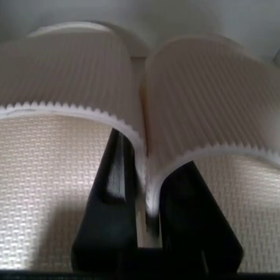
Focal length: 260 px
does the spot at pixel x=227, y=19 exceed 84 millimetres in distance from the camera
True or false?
True
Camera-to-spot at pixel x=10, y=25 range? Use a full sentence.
The spot at pixel x=10, y=25 sits 178 millimetres from the camera.
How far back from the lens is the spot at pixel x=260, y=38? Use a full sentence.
The spot at pixel x=260, y=38 sits 198 millimetres from the camera.
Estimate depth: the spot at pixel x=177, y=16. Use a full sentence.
The range from the camera to the spot at pixel x=177, y=16 is 179 millimetres.
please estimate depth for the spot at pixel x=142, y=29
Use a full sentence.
The spot at pixel x=142, y=29 lies at roughly 189 millimetres from the camera.
